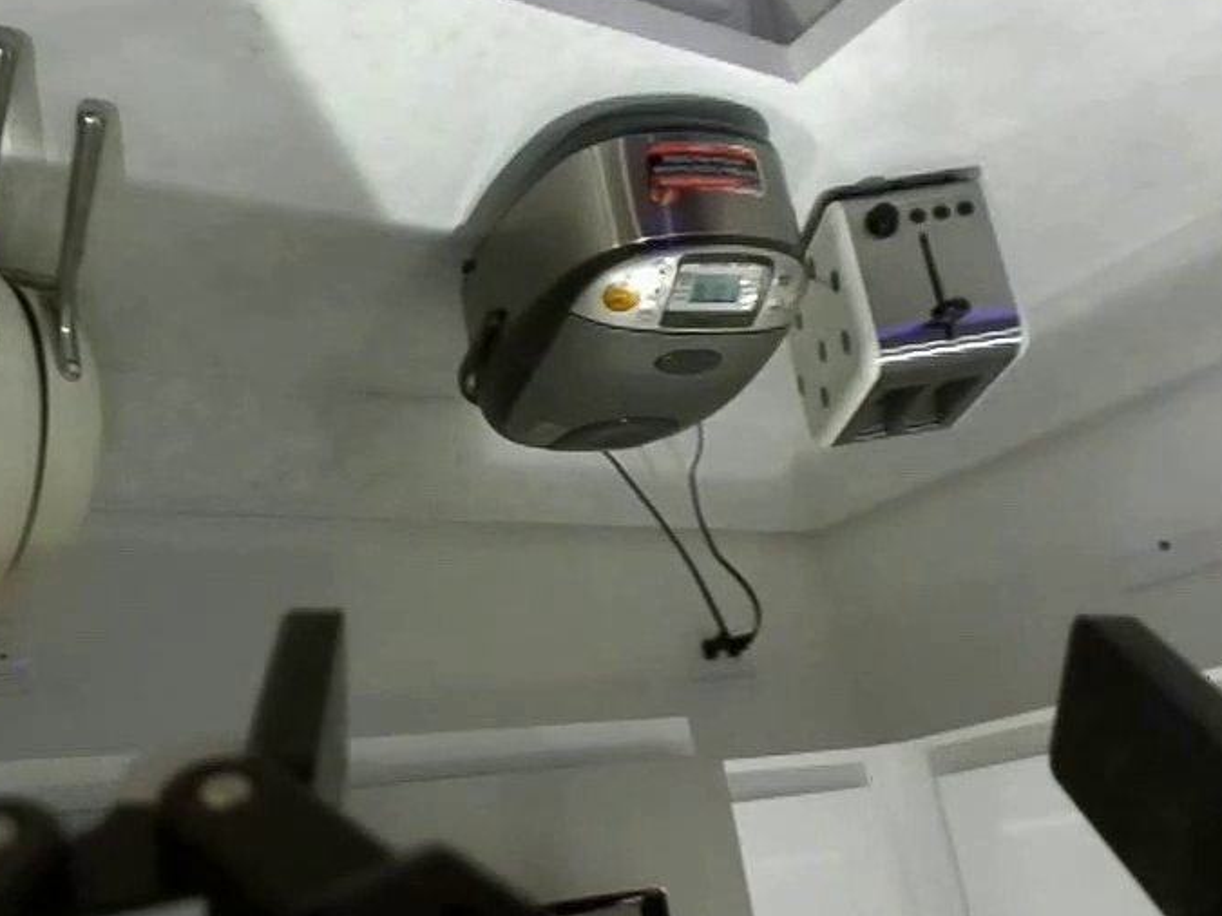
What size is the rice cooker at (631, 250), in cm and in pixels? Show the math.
Actual size ≈ 29.8 cm
Endpoints: (631, 100), (631, 446)
Size in the image = 446 - 100 = 346 px
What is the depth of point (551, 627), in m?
1.595
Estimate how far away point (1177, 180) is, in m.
1.313
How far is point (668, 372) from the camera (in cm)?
106.9
